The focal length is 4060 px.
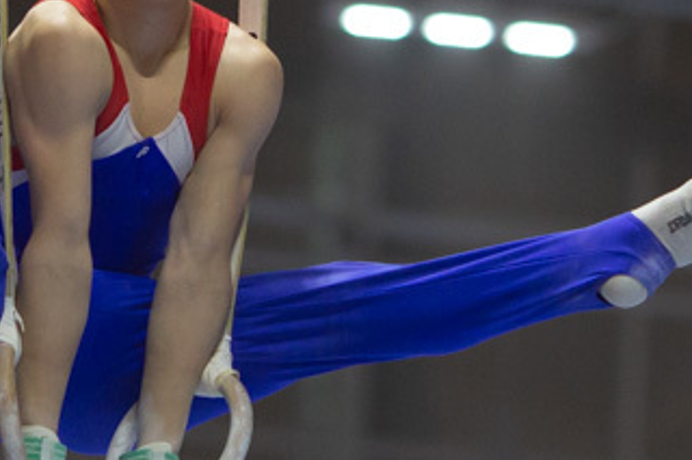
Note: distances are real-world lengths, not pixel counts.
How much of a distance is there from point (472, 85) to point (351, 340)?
384 inches

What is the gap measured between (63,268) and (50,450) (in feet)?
1.08

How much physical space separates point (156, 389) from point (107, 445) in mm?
428

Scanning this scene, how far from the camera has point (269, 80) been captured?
7.19 meters

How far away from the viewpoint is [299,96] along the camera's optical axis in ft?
54.2

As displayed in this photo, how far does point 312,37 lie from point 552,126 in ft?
4.17

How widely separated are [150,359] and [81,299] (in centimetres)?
21

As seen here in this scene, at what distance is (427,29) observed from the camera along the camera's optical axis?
16.9 m

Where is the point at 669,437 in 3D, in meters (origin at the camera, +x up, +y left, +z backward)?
(-0.93, -1.45, -18.35)

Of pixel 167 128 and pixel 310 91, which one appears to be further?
pixel 310 91

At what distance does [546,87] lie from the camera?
17092 millimetres

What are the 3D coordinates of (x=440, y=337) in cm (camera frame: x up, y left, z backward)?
(-20, -17, -738)

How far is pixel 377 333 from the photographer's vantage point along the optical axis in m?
7.32

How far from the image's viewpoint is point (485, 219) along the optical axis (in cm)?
1763

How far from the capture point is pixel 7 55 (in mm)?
6829

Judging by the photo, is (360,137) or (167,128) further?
(360,137)

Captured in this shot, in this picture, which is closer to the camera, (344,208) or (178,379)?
(178,379)

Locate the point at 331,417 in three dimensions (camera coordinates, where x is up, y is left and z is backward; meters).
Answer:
(-0.78, 0.06, -16.94)

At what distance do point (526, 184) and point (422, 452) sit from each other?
1469mm

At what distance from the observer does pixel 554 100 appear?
17.1 m

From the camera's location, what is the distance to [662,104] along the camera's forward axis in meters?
17.3
